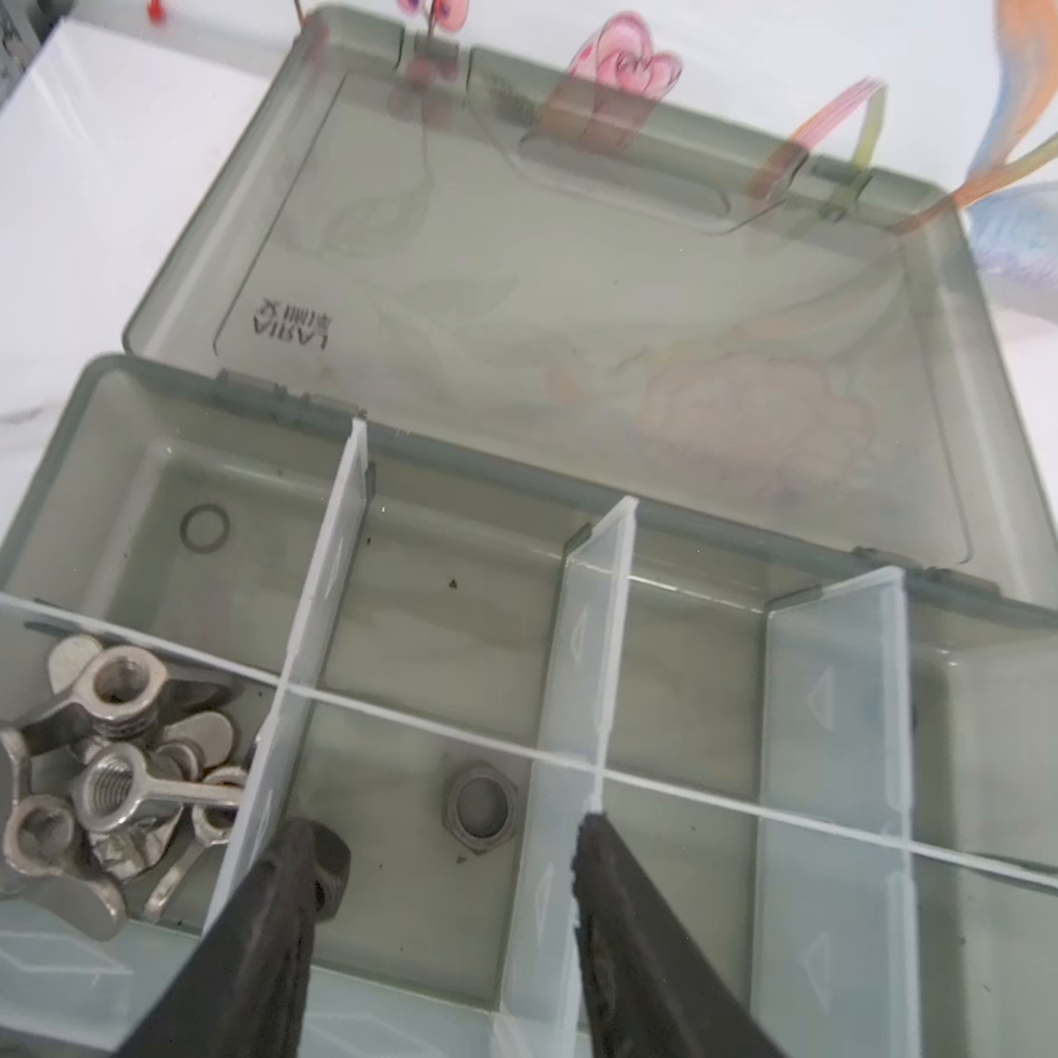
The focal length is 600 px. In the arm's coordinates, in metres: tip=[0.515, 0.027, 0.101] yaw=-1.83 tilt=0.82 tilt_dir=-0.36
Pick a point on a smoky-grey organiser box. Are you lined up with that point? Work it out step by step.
Smoky-grey organiser box: pixel (46, 482)
Where the gripper would land, going straight down: (410, 806)
Error right in the image ≈ -0.095 m
Error up in the image ≈ 0.074 m
Image right, in the arm's axes = (cos(yaw), sin(yaw)) = (cos(-1.83), sin(-1.83)) = (-0.256, -0.967)
Image up, in the arm's axes = (-sin(yaw), cos(yaw)) = (0.967, -0.256)
Move = error right × image right + error up × image up = -0.095 × (-0.256, -0.967) + 0.074 × (0.967, -0.256) = (0.096, 0.073) m
Goal = tip + move = (0.515, 0.027) + (0.096, 0.073) = (0.611, 0.100) m
Distance to move = √(0.096² + 0.073²) = 0.121 m
Lined up (within 0.02 m)? 0.121 ≥ 0.02, so no
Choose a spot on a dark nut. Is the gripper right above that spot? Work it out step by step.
Dark nut: pixel (339, 866)
Where the gripper would land, going straight down: (410, 806)
Error right in the image ≈ -0.021 m
Error up in the image ≈ -0.015 m
Image right, in the arm's axes = (cos(yaw), sin(yaw)) = (cos(-1.83), sin(-1.83)) = (-0.256, -0.967)
Image up, in the arm's axes = (-sin(yaw), cos(yaw)) = (0.967, -0.256)
Move = error right × image right + error up × image up = -0.021 × (-0.256, -0.967) + (-0.015) × (0.967, -0.256) = (-0.009, 0.024) m
Goal = tip + move = (0.515, 0.027) + (-0.009, 0.024) = (0.506, 0.051) m
Distance to move = √((-0.009)² + 0.024²) = 0.026 m
Lined up (within 0.02 m)? 0.026 ≥ 0.02, so no
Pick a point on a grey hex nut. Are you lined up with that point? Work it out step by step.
Grey hex nut: pixel (480, 813)
Where the gripper would land, going straight down: (410, 806)
Error right in the image ≈ 0.020 m
Error up in the image ≈ -0.003 m
Image right, in the arm's axes = (cos(yaw), sin(yaw)) = (cos(-1.83), sin(-1.83)) = (-0.256, -0.967)
Image up, in the arm's axes = (-sin(yaw), cos(yaw)) = (0.967, -0.256)
Move = error right × image right + error up × image up = 0.020 × (-0.256, -0.967) + (-0.003) × (0.967, -0.256) = (-0.008, -0.019) m
Goal = tip + move = (0.515, 0.027) + (-0.008, -0.019) = (0.507, 0.008) m
Distance to move = √((-0.008)² + (-0.019)²) = 0.021 m
Lined up (within 0.02 m)? 0.021 ≥ 0.02, so no
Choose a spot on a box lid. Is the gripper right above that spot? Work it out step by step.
Box lid: pixel (599, 301)
Where the gripper would land, going straight down: (410, 806)
Error right in the image ≈ 0.073 m
Error up in the image ≈ 0.173 m
Image right, in the arm's axes = (cos(yaw), sin(yaw)) = (cos(-1.83), sin(-1.83)) = (-0.256, -0.967)
Image up, in the arm's axes = (-sin(yaw), cos(yaw)) = (0.967, -0.256)
Move = error right × image right + error up × image up = 0.073 × (-0.256, -0.967) + 0.173 × (0.967, -0.256) = (0.149, -0.115) m
Goal = tip + move = (0.515, 0.027) + (0.149, -0.115) = (0.664, -0.088) m
Distance to move = √(0.149² + (-0.115)²) = 0.188 m
Lined up (within 0.02 m)? 0.188 ≥ 0.02, so no
